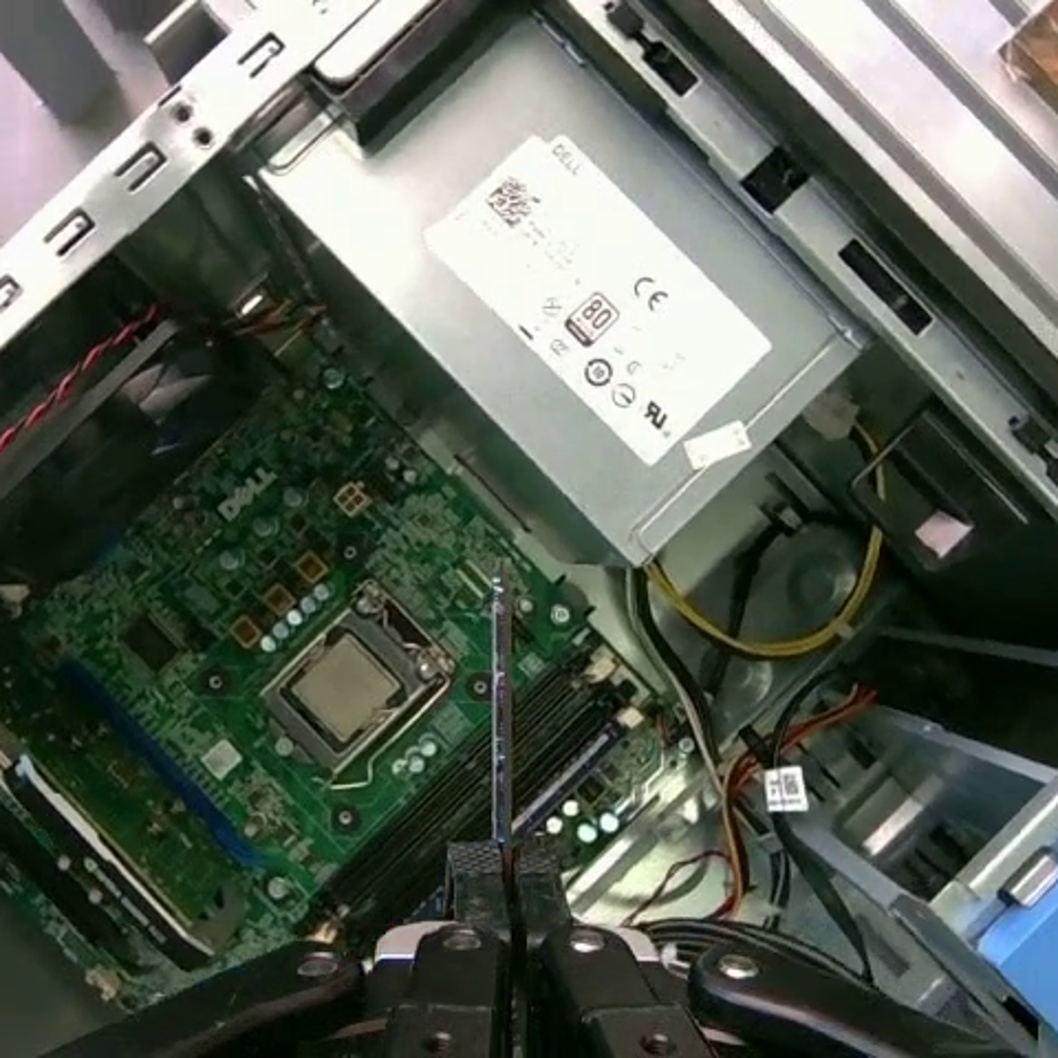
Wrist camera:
[request] How wide must the gripper open to fit around the cpu socket at [371, 673]?
[reply] Roughly 0.066 meters.
[request] Find the distance between the blue strip at [71, 673] and the camera.
[reply] Roughly 0.344 meters.
[request] Measure the straight-line distance from the blue strip at [71, 673] to the cpu socket at [371, 673].
[reply] Roughly 0.118 meters.
